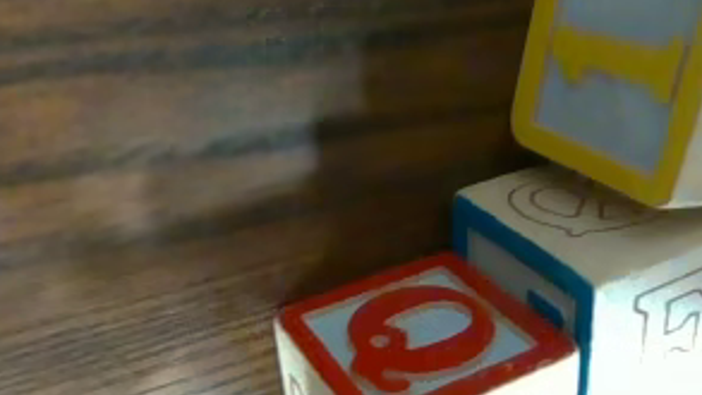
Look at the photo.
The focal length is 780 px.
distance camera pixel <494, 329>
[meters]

Its depth is about 0.098 meters.

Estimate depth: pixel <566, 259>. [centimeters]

Its depth is about 9.6 centimeters.

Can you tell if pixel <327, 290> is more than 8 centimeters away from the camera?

yes

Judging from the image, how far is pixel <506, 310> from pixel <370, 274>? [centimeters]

Approximately 2.2 centimeters.

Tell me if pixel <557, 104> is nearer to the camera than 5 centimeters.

no

